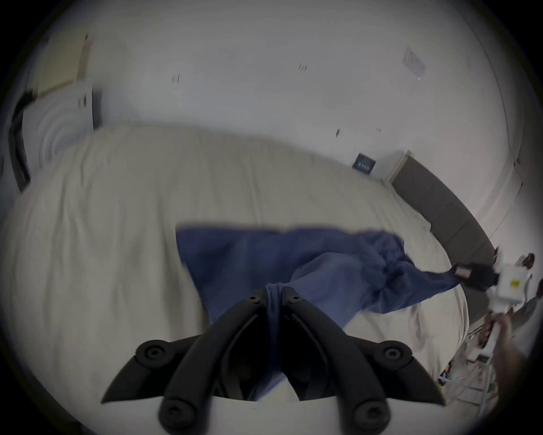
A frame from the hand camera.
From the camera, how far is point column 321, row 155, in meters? Depth: 0.940 m.
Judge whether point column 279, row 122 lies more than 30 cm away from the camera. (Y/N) Y.
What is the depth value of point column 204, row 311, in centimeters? Point column 204, row 311 sits about 17.8 cm away.
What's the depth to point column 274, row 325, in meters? Depth: 0.087 m.
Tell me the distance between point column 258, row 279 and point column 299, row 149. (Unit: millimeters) Close to 761 mm.
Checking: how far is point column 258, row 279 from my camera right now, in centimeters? I'd say 21.7 cm.
